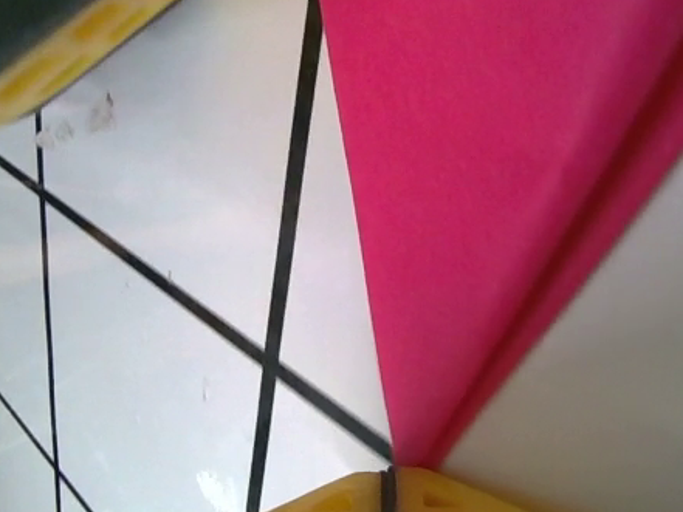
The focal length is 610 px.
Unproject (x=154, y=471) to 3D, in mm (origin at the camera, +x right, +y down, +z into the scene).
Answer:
(-48, 56, 159)

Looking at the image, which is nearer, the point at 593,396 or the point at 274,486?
the point at 593,396

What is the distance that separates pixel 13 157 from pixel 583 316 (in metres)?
0.173

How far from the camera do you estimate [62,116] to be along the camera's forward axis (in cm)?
15.6

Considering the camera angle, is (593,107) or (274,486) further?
(274,486)

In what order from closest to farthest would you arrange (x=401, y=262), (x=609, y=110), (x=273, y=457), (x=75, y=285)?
(x=609, y=110) → (x=401, y=262) → (x=273, y=457) → (x=75, y=285)

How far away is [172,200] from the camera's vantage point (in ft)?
0.417

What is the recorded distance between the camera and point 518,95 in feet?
0.229

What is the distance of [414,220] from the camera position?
84 mm

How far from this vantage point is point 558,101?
67 millimetres

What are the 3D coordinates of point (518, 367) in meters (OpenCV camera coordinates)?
(0.023, 0.014, 0.077)

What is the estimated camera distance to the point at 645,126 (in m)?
0.061

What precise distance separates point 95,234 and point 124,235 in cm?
1.6

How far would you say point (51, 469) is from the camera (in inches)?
8.57

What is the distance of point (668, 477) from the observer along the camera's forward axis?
0.214ft

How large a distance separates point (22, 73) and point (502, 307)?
62 millimetres

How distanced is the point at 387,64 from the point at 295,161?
0.024m

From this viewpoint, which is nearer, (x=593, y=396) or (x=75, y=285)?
(x=593, y=396)

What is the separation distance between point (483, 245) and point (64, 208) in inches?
5.06

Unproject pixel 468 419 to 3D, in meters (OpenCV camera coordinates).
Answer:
(0.018, 0.023, 0.084)

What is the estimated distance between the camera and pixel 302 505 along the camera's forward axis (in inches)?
3.05

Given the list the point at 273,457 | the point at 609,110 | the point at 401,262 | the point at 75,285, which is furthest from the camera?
the point at 75,285
